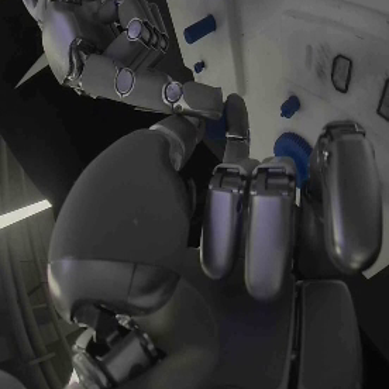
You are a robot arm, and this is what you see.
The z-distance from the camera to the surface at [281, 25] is 12.3 cm.
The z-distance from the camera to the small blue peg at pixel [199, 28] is 17.0 cm.
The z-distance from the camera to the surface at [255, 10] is 13.4 cm.
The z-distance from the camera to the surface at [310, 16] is 9.5 cm.
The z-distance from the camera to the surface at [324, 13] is 8.5 cm.
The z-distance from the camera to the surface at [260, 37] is 15.2 cm.
